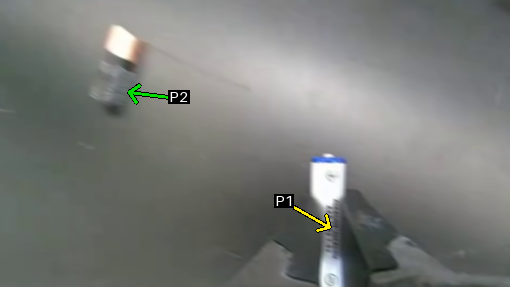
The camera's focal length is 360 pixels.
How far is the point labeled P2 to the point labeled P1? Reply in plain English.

Straight line: 14.9 centimeters.

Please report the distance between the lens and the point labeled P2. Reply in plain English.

About 19.7 centimeters from the camera.

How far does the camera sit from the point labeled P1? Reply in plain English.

That's 8.5 centimeters.

